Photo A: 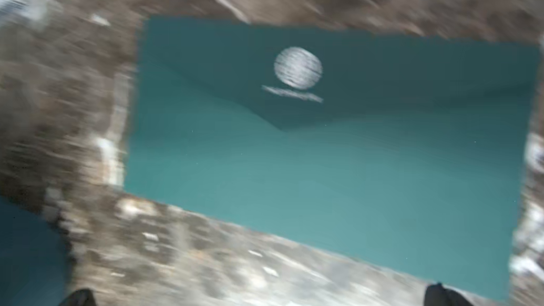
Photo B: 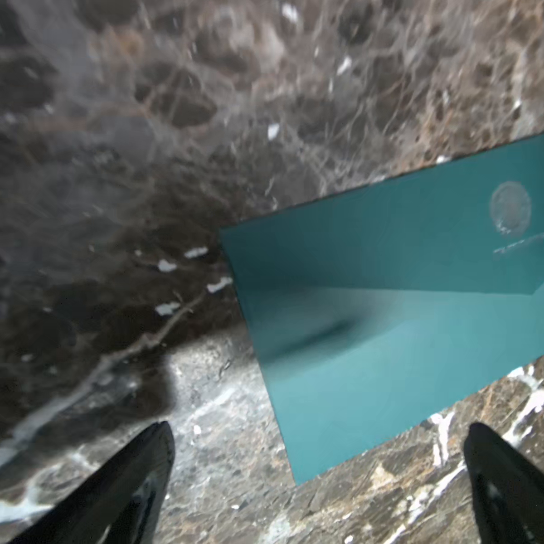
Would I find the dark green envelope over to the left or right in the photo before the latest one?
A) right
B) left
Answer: A) right
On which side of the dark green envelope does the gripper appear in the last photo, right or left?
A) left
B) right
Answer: A) left
